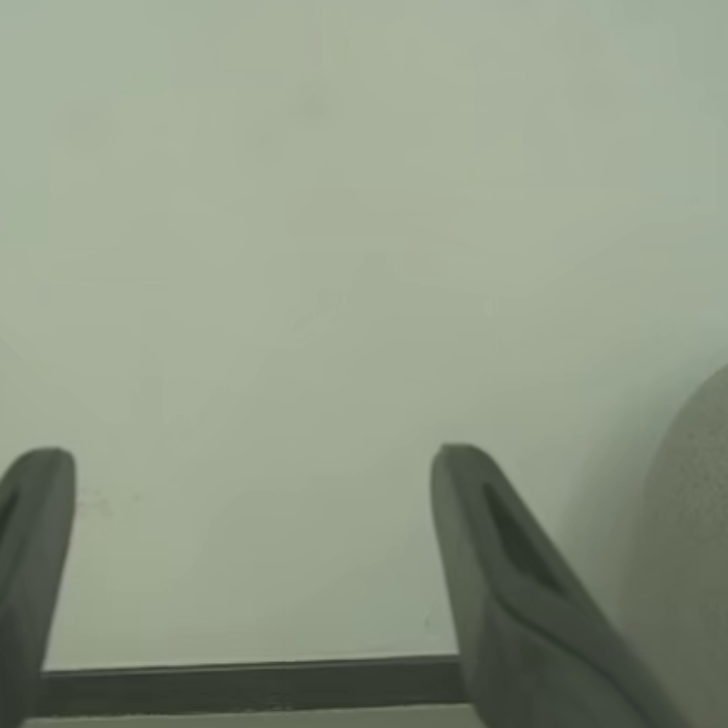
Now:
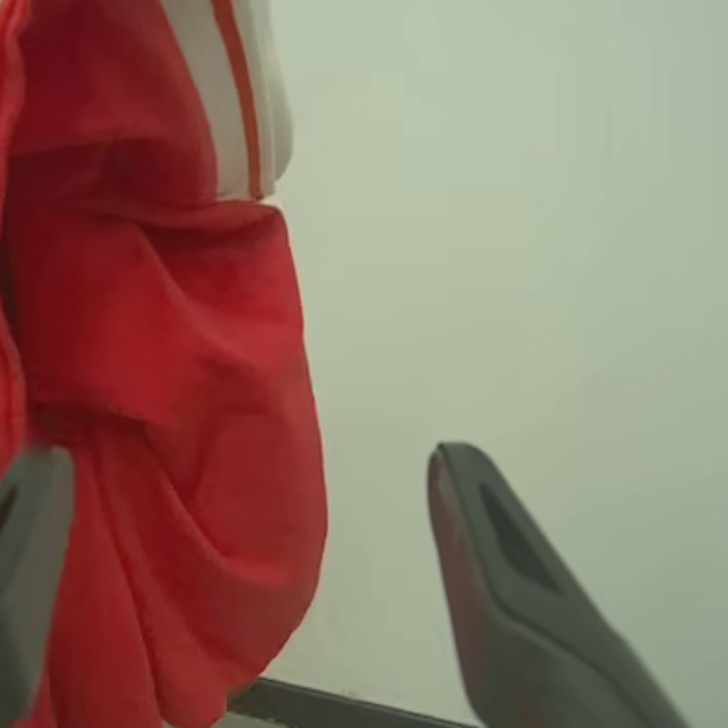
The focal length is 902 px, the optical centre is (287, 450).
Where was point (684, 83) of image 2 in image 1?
out of view
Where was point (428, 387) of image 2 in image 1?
out of view
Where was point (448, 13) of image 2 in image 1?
out of view
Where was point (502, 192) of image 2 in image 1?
out of view
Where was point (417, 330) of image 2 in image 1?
out of view
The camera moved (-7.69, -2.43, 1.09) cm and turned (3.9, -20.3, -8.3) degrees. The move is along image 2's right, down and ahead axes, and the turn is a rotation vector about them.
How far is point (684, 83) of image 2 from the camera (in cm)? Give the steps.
Match in image 1: out of view, so can't triangulate
Depth ≈ 47.9 cm
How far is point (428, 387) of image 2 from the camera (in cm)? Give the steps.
Match in image 1: out of view, so can't triangulate
Depth ≈ 62.9 cm
